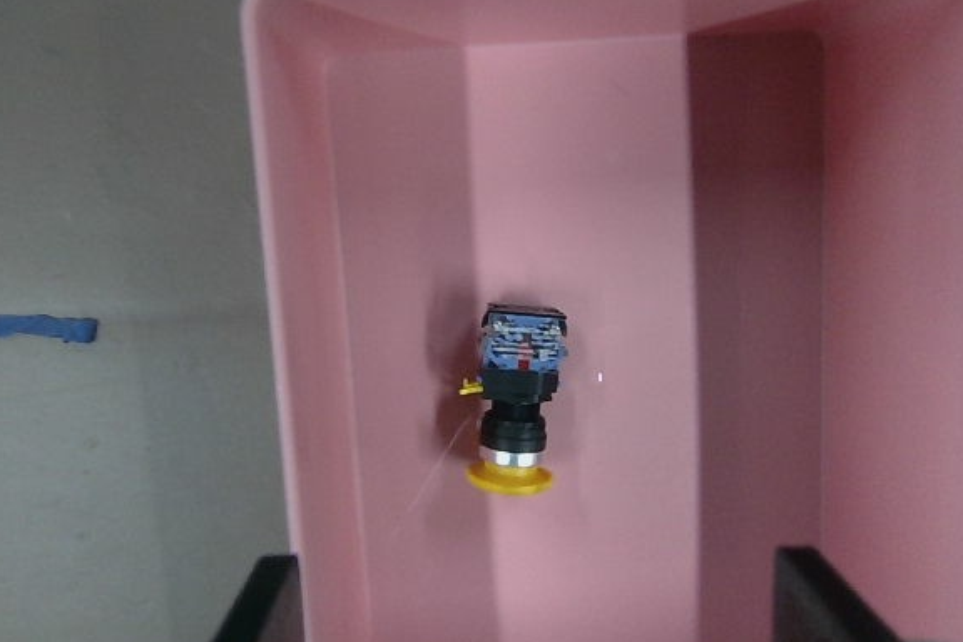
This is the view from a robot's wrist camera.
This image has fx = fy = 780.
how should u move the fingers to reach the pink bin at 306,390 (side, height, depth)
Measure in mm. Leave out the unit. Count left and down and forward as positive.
[+71, -9, +113]
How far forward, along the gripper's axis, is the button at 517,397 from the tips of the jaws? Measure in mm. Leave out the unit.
163
